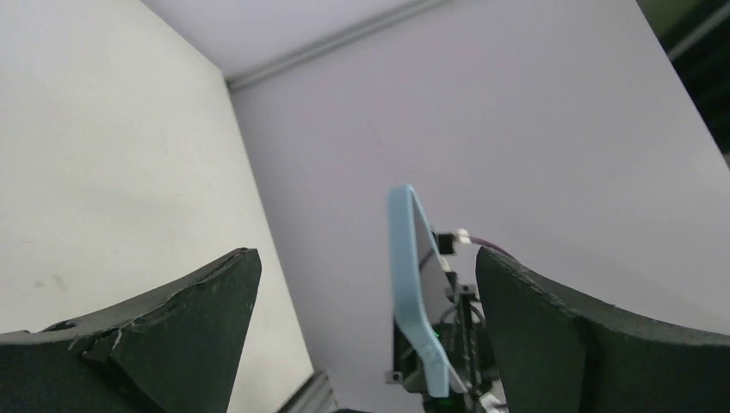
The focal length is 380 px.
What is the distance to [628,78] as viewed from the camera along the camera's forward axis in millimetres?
801

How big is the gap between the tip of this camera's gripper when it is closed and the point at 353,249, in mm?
705

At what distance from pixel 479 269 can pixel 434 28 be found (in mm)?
865

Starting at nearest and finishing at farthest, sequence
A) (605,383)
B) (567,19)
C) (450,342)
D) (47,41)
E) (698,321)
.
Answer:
1. (605,383)
2. (450,342)
3. (47,41)
4. (698,321)
5. (567,19)

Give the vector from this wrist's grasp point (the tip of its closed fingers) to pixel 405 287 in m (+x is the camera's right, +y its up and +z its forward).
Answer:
(0.017, -0.016, 0.017)

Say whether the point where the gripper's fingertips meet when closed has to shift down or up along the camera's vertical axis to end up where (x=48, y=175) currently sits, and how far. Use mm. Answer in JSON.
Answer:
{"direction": "up", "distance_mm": 49}

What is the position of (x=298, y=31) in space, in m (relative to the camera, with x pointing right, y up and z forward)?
(-0.161, 0.398, 0.830)

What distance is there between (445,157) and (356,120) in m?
0.223

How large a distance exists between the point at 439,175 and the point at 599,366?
0.786 metres

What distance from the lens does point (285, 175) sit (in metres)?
0.890

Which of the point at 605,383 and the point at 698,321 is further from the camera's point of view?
the point at 698,321

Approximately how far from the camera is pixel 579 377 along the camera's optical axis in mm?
75

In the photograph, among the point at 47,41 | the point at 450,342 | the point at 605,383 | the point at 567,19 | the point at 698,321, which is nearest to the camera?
the point at 605,383

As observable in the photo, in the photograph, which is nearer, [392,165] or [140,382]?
[140,382]

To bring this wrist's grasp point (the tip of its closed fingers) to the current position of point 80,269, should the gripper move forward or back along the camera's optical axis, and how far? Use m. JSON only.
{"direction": "forward", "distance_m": 0.187}

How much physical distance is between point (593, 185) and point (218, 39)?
84.6 cm

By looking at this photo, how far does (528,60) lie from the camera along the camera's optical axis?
0.837 meters

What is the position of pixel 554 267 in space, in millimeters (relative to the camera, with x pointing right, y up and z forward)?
(388, -121, 783)

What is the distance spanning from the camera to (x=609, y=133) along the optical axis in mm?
795

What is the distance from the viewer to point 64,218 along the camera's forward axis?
1.111 ft

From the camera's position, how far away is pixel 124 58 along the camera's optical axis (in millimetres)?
513

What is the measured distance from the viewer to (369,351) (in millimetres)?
823

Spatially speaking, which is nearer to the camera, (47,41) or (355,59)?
(47,41)

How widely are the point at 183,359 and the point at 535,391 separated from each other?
8.9 centimetres

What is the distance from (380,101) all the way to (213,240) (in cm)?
50.3

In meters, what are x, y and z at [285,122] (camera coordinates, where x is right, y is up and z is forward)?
(-0.206, 0.211, 0.905)

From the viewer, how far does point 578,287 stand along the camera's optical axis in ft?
2.535
